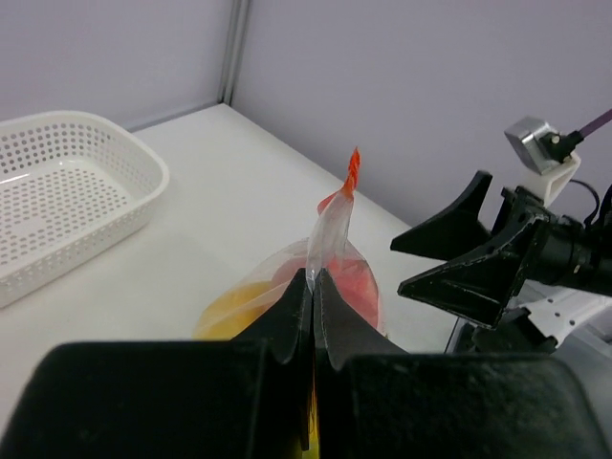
<question>Report the point-to-point distance between the surface at x=77, y=152 and the surface at x=321, y=306.
A. 665 mm
B. 983 mm</question>
<answer>A</answer>
<question>Give the 3D distance separating the surface at x=399, y=120 and the surface at x=487, y=332.
A. 50 mm
B. 446 mm
C. 103 mm
D. 215 mm</question>
<answer>B</answer>
<question>The surface at x=14, y=401 from the surface at x=48, y=274, distance?
A. 78 mm
B. 143 mm</question>
<answer>B</answer>
<question>Quick one: depth of the surface at x=14, y=401?
A. 189 mm
B. 380 mm</question>
<answer>B</answer>
<question>which one closer to camera, the surface at x=48, y=274 or the surface at x=321, y=306?
A. the surface at x=48, y=274
B. the surface at x=321, y=306</question>
<answer>B</answer>
<question>How much distance separates the camera from the surface at x=77, y=152?
A. 1188 mm
B. 618 mm</question>
<answer>B</answer>
<question>Which lies at a shorter distance from the camera: the surface at x=300, y=328 or the surface at x=487, y=332?
A. the surface at x=487, y=332
B. the surface at x=300, y=328</question>
<answer>B</answer>
